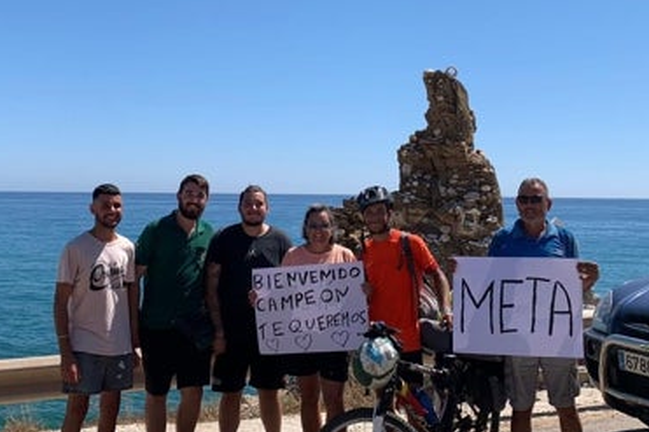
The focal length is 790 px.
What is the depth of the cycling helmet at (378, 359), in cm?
445.3
